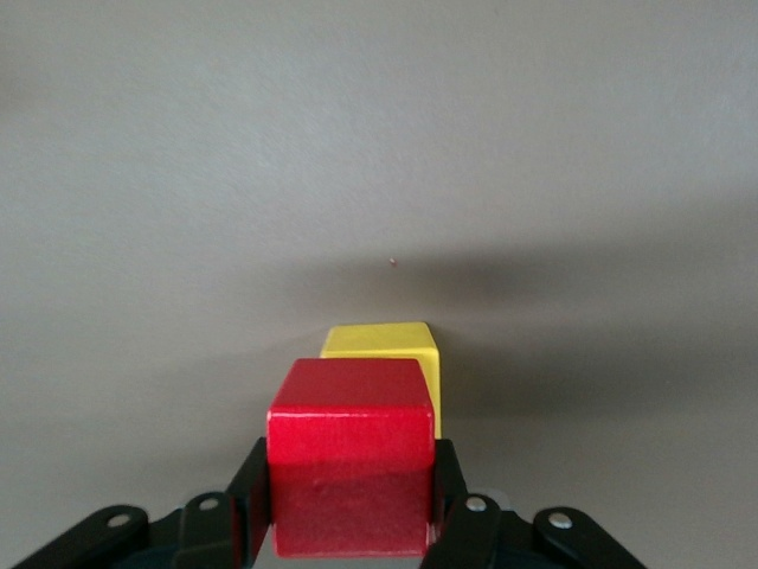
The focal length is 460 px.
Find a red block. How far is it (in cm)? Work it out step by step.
Location: (351, 421)
Edge pixels: (268, 457), (434, 457)
Apparent size = 434 - 268 = 166 px
Real size ~ 5.0 cm
Depth = focal length * real size / apparent size = 460 * 5.0 / 166 = 13.9 cm
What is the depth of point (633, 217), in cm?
23.1
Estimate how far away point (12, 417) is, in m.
0.246
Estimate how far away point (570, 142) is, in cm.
22.3
